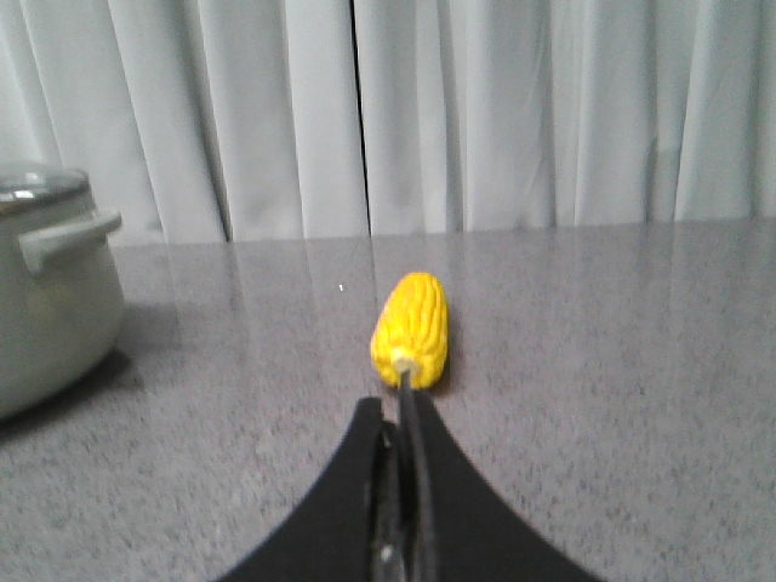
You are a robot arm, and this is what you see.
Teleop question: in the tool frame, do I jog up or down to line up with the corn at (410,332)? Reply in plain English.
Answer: In the gripper's frame, pointing straight at the corn at (410,332) requires the gripper to move down.
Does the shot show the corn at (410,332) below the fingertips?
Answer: No.
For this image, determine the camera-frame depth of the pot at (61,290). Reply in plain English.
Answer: From the viewpoint of this photo, the pot at (61,290) is 39.9 cm away.
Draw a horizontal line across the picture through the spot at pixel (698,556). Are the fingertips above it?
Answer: Yes.
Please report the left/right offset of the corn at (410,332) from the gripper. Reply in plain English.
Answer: To be in line with the corn at (410,332), the fingertips should slide 1.2 cm right.
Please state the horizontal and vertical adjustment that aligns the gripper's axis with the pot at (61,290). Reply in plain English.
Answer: The in-plane displacement from the gripper axis to the pot at (61,290) amounts to 21.9 cm left and 7.8 cm down.
